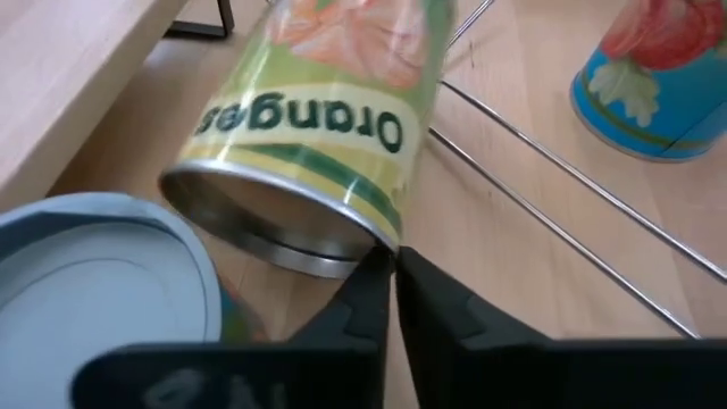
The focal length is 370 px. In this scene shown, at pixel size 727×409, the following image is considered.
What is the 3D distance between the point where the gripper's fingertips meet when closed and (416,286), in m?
0.026

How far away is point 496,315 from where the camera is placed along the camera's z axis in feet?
0.217

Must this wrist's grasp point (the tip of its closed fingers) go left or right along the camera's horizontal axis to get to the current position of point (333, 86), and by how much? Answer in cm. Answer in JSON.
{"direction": "left", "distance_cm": 1.7}

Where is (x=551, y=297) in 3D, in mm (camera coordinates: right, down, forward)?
(67, 33, 129)

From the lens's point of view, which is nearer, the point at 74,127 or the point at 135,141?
the point at 74,127

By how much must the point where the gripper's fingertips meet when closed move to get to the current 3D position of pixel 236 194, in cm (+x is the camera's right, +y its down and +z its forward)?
(-4.9, -2.2, 0.3)

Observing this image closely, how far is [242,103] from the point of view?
8.4cm

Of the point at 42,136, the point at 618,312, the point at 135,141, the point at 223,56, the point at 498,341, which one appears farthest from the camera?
the point at 223,56

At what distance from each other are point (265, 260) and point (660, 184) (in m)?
0.166

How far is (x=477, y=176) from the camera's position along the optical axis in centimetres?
15.5

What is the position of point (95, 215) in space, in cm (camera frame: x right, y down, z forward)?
(-5.7, 0.2, 7.7)

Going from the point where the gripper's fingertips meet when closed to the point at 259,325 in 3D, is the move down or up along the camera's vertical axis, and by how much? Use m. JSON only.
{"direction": "down", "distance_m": 0.021}

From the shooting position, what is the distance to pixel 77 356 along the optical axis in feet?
0.220

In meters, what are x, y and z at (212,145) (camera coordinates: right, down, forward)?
(-0.033, -0.013, 0.080)

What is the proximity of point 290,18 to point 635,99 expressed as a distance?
142 millimetres

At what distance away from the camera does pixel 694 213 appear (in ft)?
0.489

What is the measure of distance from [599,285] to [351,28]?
0.398 feet

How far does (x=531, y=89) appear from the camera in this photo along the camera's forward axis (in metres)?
0.184

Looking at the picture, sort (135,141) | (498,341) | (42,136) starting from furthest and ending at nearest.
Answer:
(135,141) → (42,136) → (498,341)

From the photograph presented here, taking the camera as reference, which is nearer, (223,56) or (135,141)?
(135,141)

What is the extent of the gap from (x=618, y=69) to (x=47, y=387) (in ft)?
0.668

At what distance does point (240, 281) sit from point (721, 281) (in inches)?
6.88

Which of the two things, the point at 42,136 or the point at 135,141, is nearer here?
the point at 42,136

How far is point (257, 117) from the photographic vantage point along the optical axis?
8.1cm

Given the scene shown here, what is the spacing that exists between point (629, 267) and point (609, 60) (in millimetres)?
87

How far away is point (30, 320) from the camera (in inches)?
2.75

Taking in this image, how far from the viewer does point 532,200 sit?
0.150m
